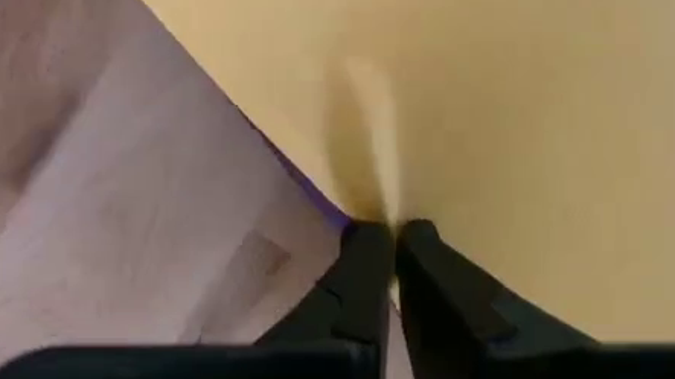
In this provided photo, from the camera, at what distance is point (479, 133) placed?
4.32 inches

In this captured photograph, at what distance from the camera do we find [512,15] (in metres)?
0.106

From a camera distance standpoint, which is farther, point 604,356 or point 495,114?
point 495,114

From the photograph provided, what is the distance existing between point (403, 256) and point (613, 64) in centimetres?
6.7

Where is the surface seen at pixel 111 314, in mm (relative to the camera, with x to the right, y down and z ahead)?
(-48, 26, 108)

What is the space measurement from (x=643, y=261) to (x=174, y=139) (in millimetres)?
108

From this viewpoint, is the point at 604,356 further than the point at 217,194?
No

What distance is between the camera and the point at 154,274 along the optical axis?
0.105 meters

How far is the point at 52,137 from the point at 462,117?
0.085 meters

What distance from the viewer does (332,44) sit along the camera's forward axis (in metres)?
0.106

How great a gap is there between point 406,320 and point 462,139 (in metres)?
0.042

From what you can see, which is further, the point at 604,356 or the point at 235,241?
the point at 235,241

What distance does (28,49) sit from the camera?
94 millimetres

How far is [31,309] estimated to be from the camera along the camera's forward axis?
0.107 metres

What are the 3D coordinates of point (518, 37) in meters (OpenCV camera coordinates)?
(0.040, -0.034, 0.107)

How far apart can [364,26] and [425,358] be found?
68 millimetres

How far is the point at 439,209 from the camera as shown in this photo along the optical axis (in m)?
0.111

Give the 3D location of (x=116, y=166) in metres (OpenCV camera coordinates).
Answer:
(-0.044, -0.005, 0.099)

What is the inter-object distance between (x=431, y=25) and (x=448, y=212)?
42 mm

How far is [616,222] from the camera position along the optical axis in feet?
0.371

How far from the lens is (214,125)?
97 mm
